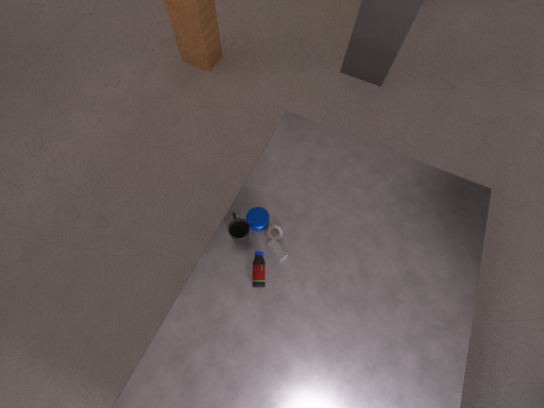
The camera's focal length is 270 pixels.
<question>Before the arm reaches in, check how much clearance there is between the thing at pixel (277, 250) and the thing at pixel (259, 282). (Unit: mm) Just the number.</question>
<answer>27</answer>
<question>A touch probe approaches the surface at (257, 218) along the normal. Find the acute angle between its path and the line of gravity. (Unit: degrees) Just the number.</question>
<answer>0</answer>
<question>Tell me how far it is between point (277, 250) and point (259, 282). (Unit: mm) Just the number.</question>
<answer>120</answer>
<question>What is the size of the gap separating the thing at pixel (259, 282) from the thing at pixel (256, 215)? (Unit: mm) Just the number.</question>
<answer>84</answer>
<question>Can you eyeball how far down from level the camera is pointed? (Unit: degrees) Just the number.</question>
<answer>66</answer>
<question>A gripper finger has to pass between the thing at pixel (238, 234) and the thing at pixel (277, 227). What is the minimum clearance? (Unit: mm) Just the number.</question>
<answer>65</answer>
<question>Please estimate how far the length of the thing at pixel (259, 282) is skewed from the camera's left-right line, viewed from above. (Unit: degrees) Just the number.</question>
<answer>90</answer>
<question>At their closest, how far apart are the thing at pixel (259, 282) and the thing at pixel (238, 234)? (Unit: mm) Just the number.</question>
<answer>51</answer>
